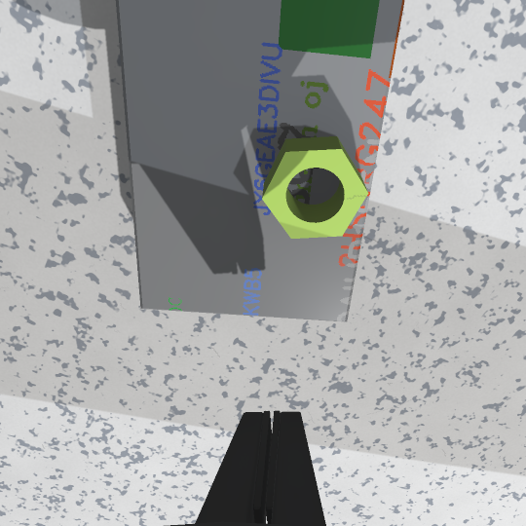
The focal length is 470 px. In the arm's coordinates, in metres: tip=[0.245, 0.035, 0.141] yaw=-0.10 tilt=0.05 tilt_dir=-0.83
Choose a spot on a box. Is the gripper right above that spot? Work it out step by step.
Box: at (230, 135)
Where the gripper would land: (277, 308)
Offset right in the image ≈ -0.007 m
Offset up in the image ≈ 0.061 m
Image right, in the arm's axes = (cos(yaw), sin(yaw)) = (cos(-0.10), sin(-0.10)) = (0.995, -0.100)
Image up, in the arm's axes = (-sin(yaw), cos(yaw)) = (0.100, 0.995)
Move = offset right × image right + offset up × image up = -0.007 × (0.995, -0.100) + 0.061 × (0.100, 0.995) = (-0.001, 0.061) m
Target = tip + move = (0.245, 0.035) + (-0.001, 0.061) = (0.244, 0.096) m
Distance to move = √((-0.001)² + 0.061²) = 0.061 m
Lined up (within 0.02 m)? 0.061 ≥ 0.02, so no
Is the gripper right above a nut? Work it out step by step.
Nut: at (321, 213)
Where the gripper would land: (277, 308)
Offset right in the image ≈ 0.013 m
Offset up in the image ≈ 0.044 m
Image right, in the arm's axes = (cos(yaw), sin(yaw)) = (cos(-0.10), sin(-0.10)) = (0.995, -0.100)
Image up, in the arm's axes = (-sin(yaw), cos(yaw)) = (0.100, 0.995)
Move = offset right × image right + offset up × image up = 0.013 × (0.995, -0.100) + 0.044 × (0.100, 0.995) = (0.017, 0.042) m
Target = tip + move = (0.245, 0.035) + (0.017, 0.042) = (0.262, 0.077) m
Distance to move = √(0.017² + 0.042²) = 0.045 m
Lined up (within 0.02 m)? 0.045 ≥ 0.02, so no
